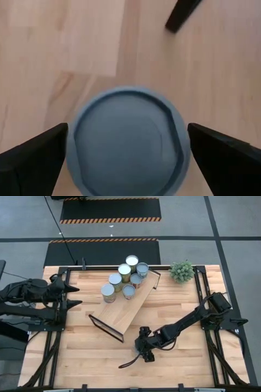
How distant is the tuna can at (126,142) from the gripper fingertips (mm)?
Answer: 15
